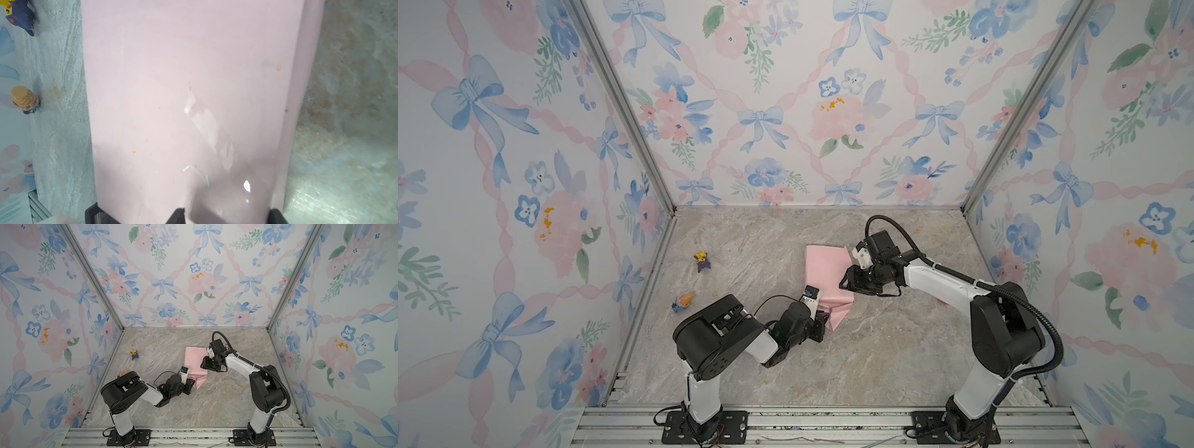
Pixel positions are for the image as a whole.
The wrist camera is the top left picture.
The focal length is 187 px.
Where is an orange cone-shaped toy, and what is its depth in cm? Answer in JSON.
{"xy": [25, 99], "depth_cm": 36.1}
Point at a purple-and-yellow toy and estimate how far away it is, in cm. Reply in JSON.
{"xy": [18, 10], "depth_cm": 32.2}
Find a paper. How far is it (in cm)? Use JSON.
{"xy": [190, 61], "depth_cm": 8.2}
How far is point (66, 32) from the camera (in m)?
0.30
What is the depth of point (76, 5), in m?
0.27
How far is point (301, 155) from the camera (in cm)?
14.3
